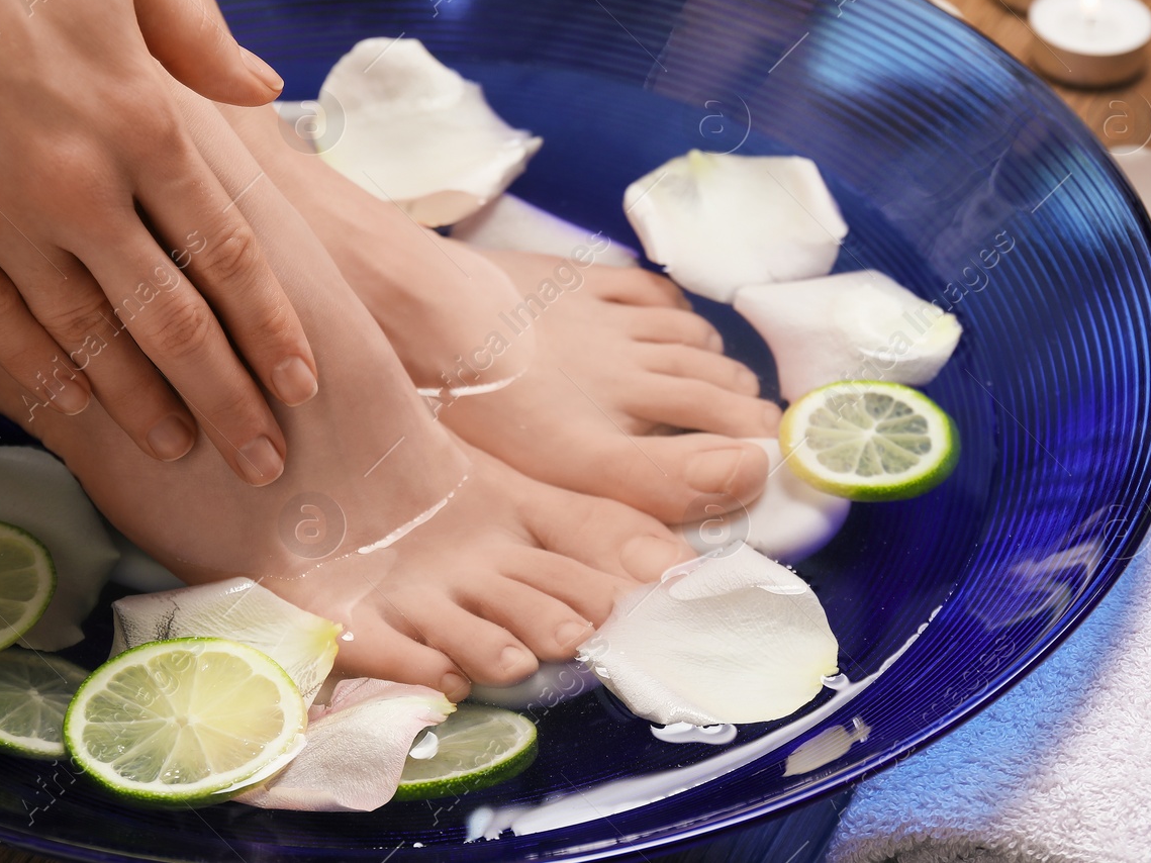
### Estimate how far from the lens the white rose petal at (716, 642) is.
Along the camera's viewing axis, the white rose petal at (716, 642) is 46.8 cm out.

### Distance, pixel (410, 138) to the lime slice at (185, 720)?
From pixel (410, 138) to the lime slice at (185, 720) it is 20.5 cm.

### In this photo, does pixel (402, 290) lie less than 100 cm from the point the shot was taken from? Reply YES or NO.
YES.

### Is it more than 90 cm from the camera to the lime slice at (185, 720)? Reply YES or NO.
NO.

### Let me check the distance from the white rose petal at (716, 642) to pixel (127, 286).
As the crow flies, the white rose petal at (716, 642) to pixel (127, 286) is 14.7 cm.

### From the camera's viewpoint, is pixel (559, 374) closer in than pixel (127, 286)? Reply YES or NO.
NO.

